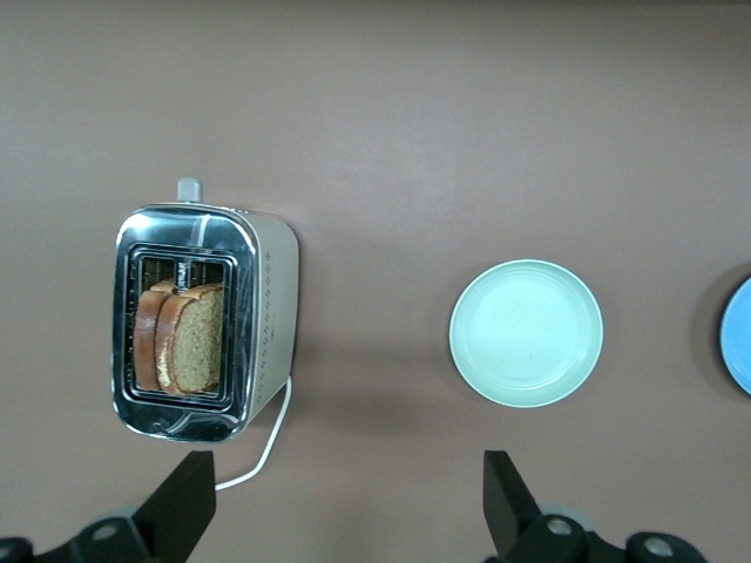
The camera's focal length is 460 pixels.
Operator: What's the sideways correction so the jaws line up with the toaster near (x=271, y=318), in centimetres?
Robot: Something like 11.2 cm left.
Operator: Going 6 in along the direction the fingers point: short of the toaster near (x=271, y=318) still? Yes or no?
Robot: Yes.
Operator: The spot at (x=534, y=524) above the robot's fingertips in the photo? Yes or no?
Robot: No.
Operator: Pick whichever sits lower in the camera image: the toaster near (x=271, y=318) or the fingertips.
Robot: In the camera image, the fingertips appear lower than the toaster near (x=271, y=318).
